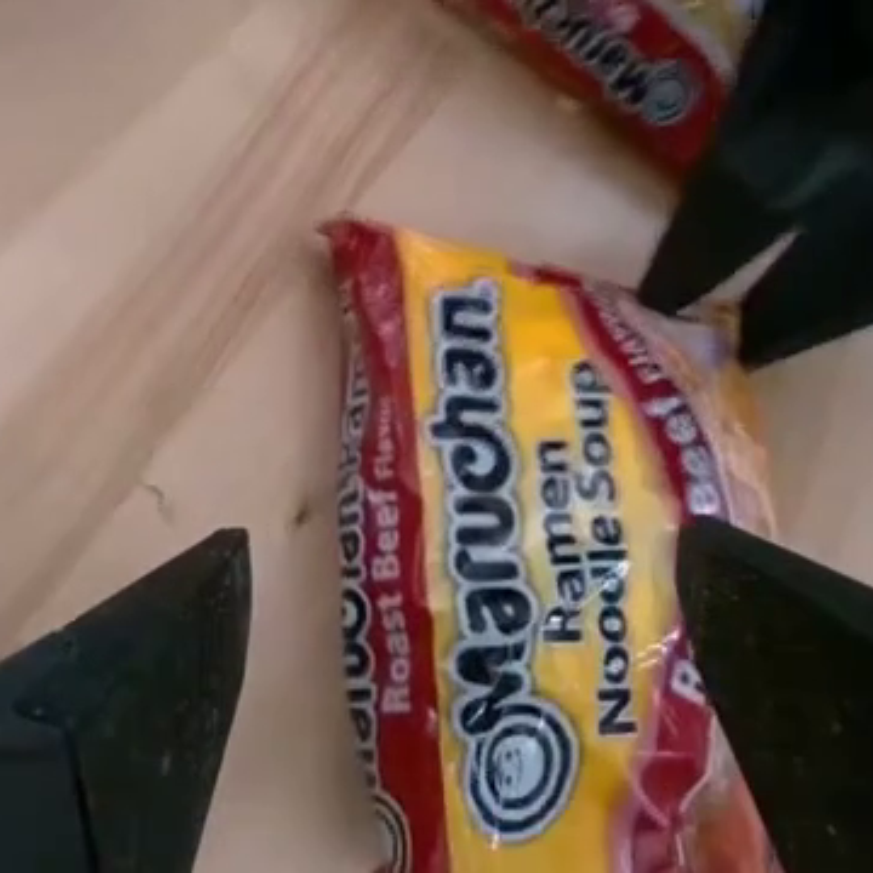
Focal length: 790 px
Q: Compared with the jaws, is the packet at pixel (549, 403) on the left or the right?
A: right
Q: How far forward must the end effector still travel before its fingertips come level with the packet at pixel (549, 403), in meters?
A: 0.060 meters
